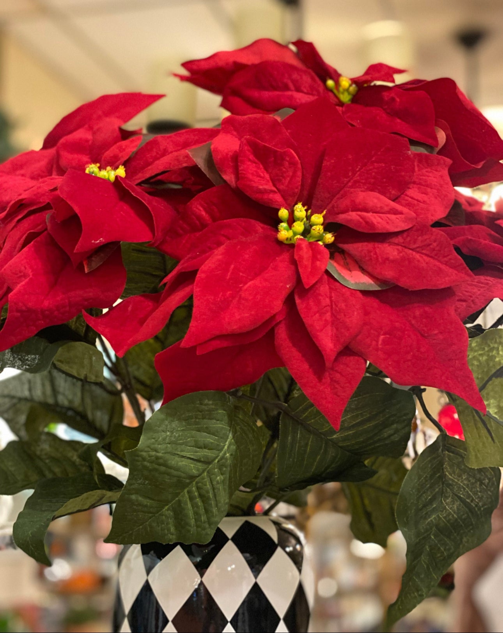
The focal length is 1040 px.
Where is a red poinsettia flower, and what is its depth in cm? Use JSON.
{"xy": [308, 264], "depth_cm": 61.2}
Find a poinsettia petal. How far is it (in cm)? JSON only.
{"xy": [406, 256], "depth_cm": 62.6}
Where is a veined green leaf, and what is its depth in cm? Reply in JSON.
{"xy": [441, 516], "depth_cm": 65.9}
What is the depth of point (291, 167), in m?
0.65
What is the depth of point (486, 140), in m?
0.70
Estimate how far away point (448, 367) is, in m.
0.60
